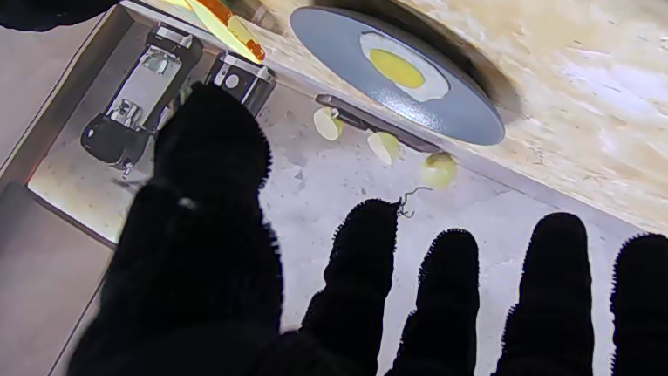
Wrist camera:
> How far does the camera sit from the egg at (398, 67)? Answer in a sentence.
The distance from the camera to the egg at (398, 67) is 35.4cm.
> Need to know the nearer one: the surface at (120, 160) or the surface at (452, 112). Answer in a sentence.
In the depth comparison of the surface at (120, 160) and the surface at (452, 112), the closer one is the surface at (452, 112).
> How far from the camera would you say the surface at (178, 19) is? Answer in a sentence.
From the viewpoint of this photo, the surface at (178, 19) is 74.1cm away.
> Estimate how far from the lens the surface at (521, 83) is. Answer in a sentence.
The distance from the camera to the surface at (521, 83) is 28.3cm.
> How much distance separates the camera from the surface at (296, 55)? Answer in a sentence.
The depth of the surface at (296, 55) is 55.4cm.
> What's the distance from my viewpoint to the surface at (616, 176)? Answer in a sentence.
The surface at (616, 176) lies at roughly 34.4cm from the camera.
